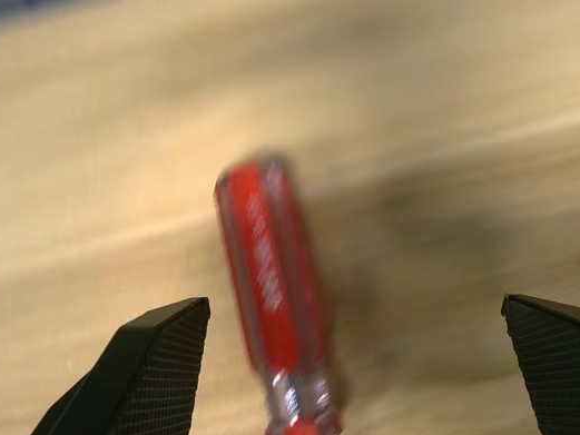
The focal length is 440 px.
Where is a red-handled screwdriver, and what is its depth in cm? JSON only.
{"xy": [274, 294], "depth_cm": 13.4}
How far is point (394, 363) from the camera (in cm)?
13.6
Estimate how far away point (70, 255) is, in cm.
15.8
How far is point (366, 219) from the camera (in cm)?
14.5
